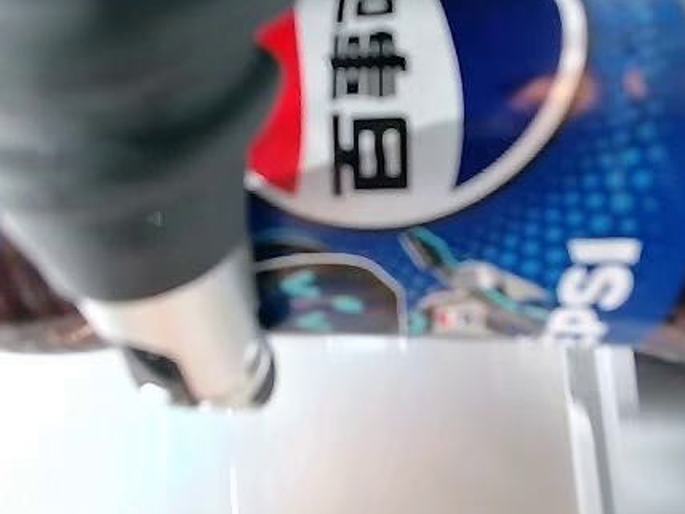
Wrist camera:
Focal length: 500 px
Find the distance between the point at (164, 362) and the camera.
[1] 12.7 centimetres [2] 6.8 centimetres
[2]
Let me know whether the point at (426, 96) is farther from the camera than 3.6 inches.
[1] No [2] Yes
[1]
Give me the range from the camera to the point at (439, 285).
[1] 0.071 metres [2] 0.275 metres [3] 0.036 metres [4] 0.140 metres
[1]
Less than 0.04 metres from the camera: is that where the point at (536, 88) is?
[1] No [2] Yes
[1]
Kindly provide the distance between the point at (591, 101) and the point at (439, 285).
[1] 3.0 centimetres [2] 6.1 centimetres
[1]
